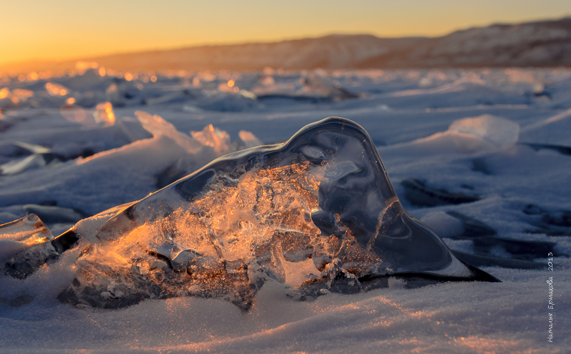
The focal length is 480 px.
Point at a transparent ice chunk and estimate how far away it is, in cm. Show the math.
Position in the image: (263, 229)
Edges: (52, 243), (494, 279)
Size in the image = sqrt((494 - 52)^2 + (279 - 243)^2) = 443 px
True size: about 58.0 cm
Depth = focal length * true size / size in the image = 480 * 58.0 / 443 = 62.8 cm
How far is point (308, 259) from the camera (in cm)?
62.7
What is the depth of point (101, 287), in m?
0.63
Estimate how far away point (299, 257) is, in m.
0.63
